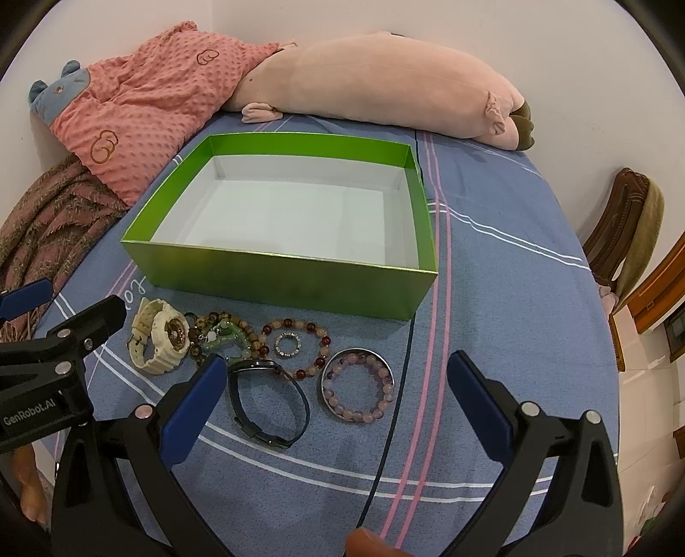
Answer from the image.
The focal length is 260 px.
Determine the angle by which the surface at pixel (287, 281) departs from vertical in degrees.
1 deg
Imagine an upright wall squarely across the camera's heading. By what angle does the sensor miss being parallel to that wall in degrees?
55 deg
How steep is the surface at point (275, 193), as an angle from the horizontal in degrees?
1 deg
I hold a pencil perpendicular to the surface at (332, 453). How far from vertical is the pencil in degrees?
0 deg
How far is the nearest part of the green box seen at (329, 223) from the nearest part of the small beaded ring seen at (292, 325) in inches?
0.4in
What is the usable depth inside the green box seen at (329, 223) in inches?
2.8in
